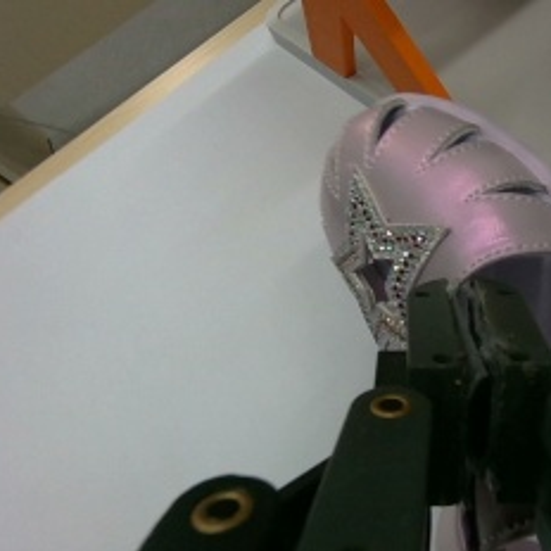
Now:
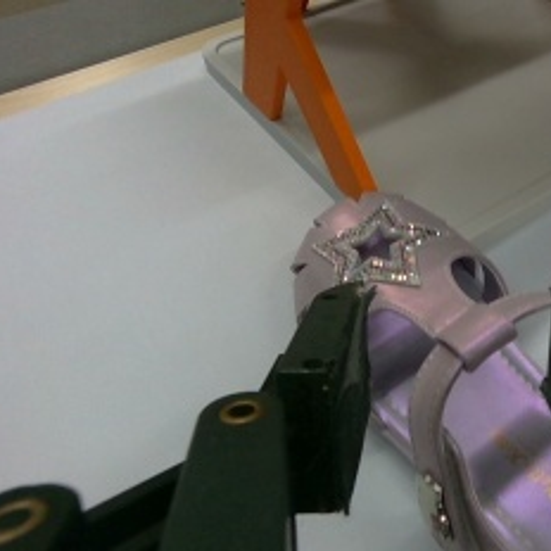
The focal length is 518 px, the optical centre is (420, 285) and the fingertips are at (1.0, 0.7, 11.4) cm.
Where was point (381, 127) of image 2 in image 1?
[464, 54]
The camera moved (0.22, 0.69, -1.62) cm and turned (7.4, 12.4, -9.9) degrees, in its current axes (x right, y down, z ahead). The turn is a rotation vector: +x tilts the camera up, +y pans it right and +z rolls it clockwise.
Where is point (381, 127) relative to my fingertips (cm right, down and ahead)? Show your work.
Match in image 1: (464, 54)
Lens distortion: small
Corrected for the turn = (464, 54) rotated by (-7.4, -12.4, 9.9) degrees = (384, 131)
Disparity in y = 131 − 127 = 4 px, too small to triangulate
Estimated depth ≈ 28.9 cm
Right of the camera = (x − centre x) × depth ÷ focal length = (381 − 420) × 28.9 ÷ 518 = -2.2 cm
Down from the camera = (y − centre y) × depth ÷ focal length = (127 − 285) × 28.9 ÷ 518 = -8.8 cm
From the fingertips = (right, down, depth) − fingertips = (-2.2, -8.8, 28.9) − (1.0, 0.7, 11.4) = (-3.2, -9.5, 17.5) cm
Would the fingertips close on that exact spot? no
